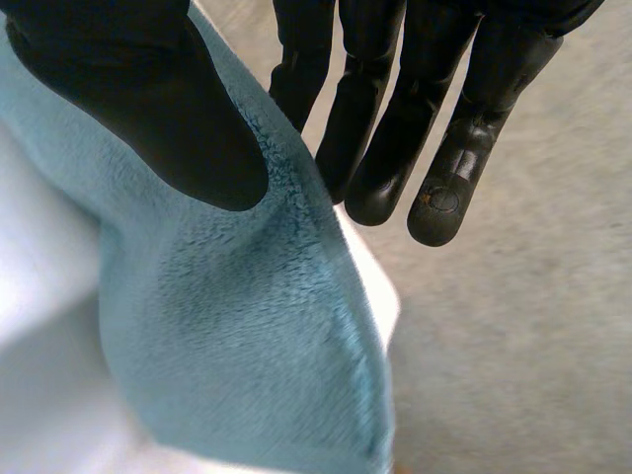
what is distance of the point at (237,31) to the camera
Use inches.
28.9 inches.
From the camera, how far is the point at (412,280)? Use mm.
782 millimetres.
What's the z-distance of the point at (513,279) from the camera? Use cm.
70.7 centimetres.
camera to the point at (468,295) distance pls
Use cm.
74.9 centimetres.
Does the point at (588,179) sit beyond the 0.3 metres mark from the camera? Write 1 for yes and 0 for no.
1
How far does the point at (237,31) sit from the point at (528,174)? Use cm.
58.3 centimetres.
